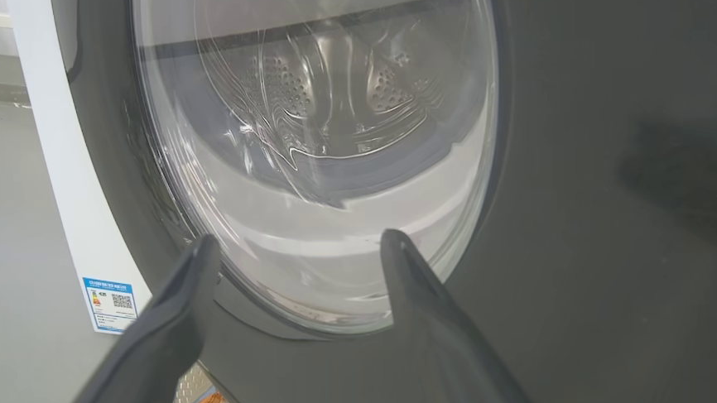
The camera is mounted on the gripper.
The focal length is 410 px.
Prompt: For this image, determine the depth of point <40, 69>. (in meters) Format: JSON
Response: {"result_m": 0.349}

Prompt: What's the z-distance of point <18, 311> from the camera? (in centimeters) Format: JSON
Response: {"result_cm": 58.1}

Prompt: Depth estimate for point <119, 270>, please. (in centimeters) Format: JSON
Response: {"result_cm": 49.4}

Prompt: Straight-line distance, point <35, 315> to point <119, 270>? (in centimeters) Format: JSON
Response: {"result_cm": 23.0}

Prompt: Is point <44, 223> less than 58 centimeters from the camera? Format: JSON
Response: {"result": false}

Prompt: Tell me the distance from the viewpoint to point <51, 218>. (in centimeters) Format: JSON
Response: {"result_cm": 75.0}

